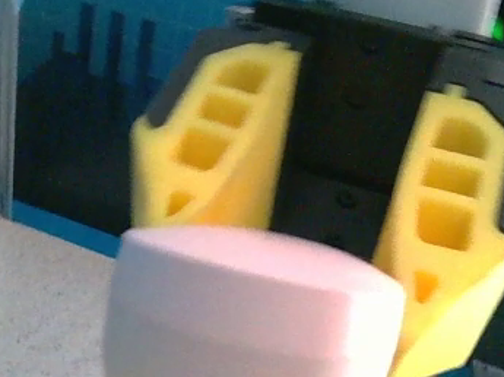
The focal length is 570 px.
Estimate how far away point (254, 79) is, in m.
0.130
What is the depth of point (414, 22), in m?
0.156
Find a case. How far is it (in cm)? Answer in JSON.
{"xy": [252, 351], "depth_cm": 6.2}
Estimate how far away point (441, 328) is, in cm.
9.6
